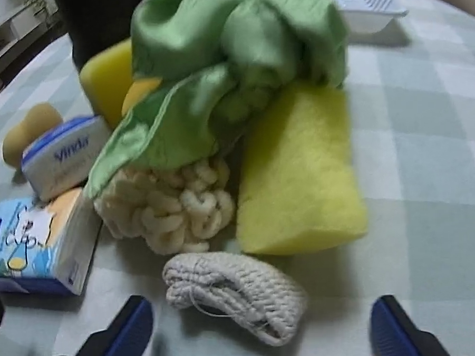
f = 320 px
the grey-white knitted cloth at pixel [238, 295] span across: 0.9 inches
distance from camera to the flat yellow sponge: 4.3 inches
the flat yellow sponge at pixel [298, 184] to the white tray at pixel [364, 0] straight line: 13.9 inches
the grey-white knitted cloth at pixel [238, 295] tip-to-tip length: 2.1 inches
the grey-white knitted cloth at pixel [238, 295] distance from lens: 4.3 inches
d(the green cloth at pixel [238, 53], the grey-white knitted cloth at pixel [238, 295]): 3.4 inches
